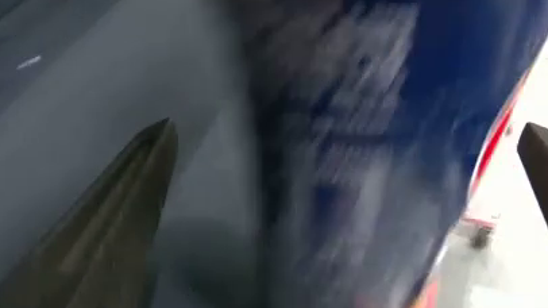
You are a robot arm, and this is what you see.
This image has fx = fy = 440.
From the look of it, the spot at pixel (x=7, y=195) is 291 mm from the camera.
From the viewpoint of this photo, the spot at pixel (x=153, y=31) is 410 mm away.
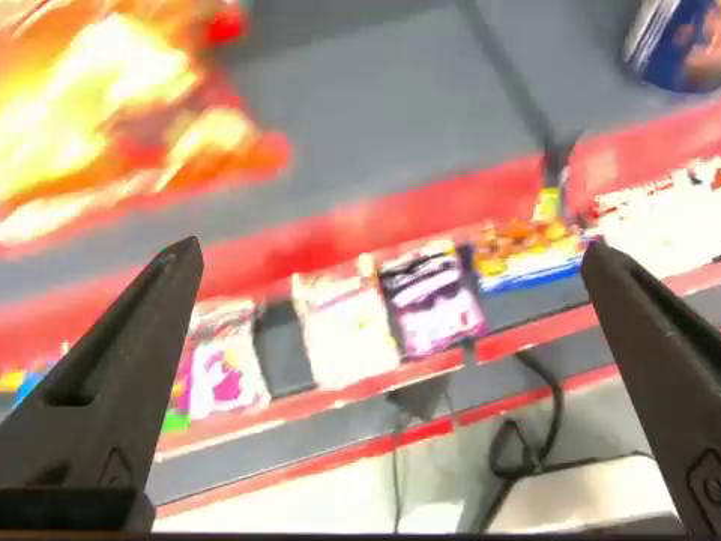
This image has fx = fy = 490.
From the look of it, the red snack bag near (x=104, y=105) is 263 mm from the camera.
From the viewpoint of this photo, the spot at pixel (x=579, y=26) is 332 mm away.
